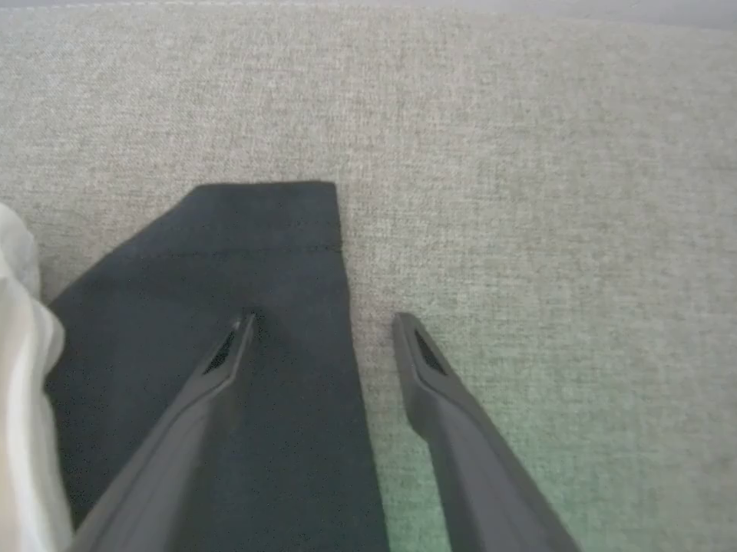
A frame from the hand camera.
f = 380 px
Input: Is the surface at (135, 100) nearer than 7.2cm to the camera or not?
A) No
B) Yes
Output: A)
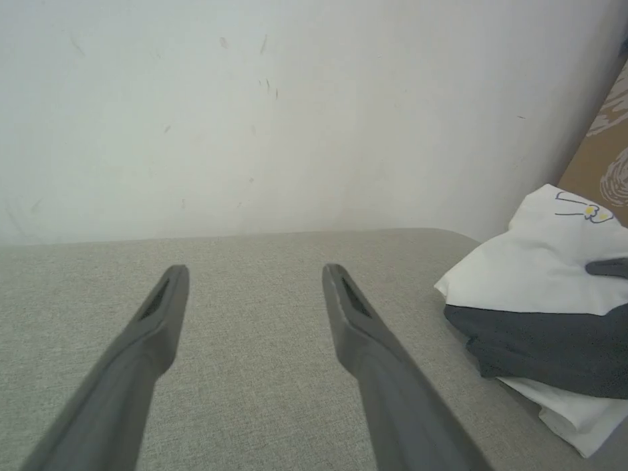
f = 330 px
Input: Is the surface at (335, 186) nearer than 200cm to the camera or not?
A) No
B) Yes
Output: B)
